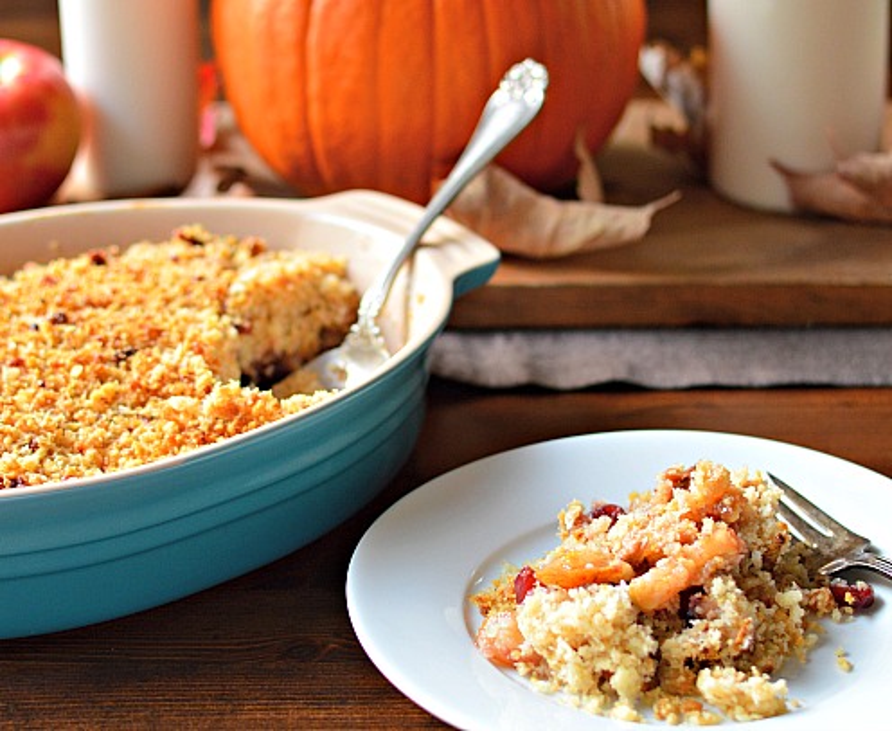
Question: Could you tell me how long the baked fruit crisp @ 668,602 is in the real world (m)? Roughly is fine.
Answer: 0.13 m

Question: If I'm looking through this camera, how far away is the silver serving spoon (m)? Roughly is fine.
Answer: 0.85 m

